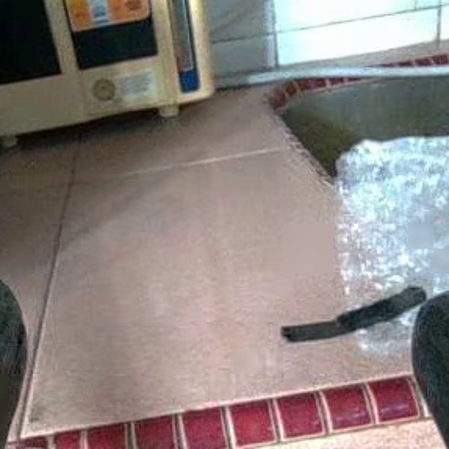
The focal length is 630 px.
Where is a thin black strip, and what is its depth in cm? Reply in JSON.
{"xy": [355, 316], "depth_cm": 28.1}
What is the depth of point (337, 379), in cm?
25.6
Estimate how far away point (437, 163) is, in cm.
33.2
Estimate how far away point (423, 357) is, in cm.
9.9
